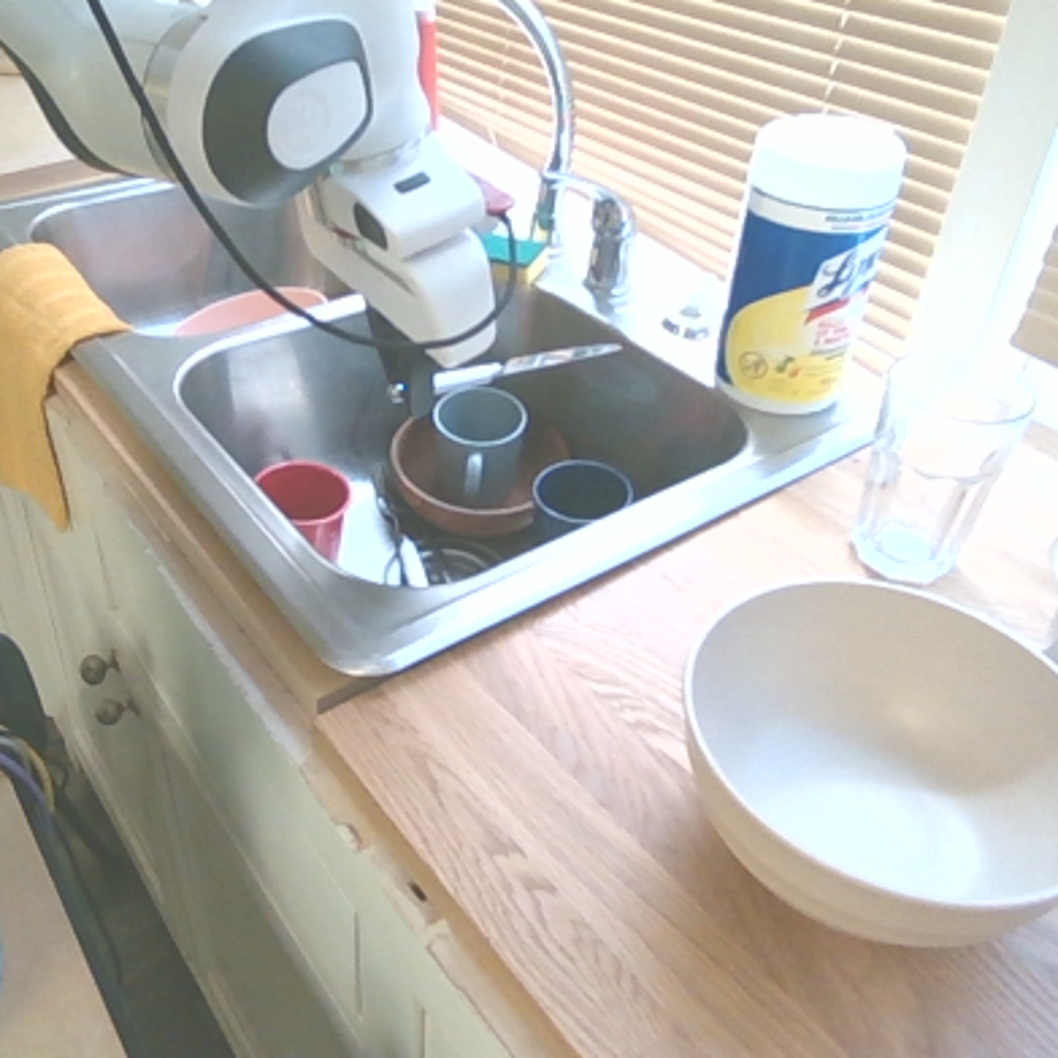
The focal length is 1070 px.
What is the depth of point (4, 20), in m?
0.52
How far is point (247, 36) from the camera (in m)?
0.52
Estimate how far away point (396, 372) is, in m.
0.77
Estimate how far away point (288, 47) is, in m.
0.52
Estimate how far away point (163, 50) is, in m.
0.54
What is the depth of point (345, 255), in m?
0.72
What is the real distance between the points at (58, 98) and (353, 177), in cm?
16.6
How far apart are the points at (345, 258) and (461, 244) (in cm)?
12.3
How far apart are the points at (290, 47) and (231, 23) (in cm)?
3.3
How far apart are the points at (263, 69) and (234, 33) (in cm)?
2.6
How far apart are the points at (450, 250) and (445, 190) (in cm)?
3.4
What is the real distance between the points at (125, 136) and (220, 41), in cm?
7.7
